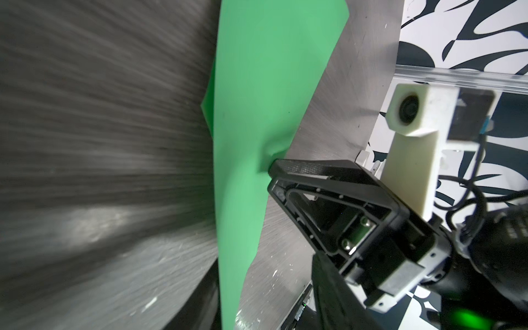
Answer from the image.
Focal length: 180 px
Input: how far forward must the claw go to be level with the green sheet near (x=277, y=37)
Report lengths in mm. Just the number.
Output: 52
